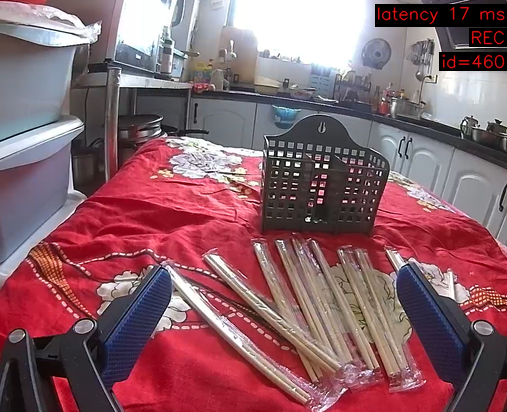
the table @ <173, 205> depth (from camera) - 411 mm
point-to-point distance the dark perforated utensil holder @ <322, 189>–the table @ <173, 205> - 222 mm
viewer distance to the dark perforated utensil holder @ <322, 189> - 372 mm
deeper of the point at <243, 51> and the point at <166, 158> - the point at <243, 51>
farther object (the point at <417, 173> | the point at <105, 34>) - the point at <417, 173>
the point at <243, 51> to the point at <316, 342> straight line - 2249 mm
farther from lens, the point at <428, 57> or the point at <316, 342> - the point at <428, 57>
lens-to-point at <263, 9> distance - 1942 mm
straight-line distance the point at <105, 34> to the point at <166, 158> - 339 mm
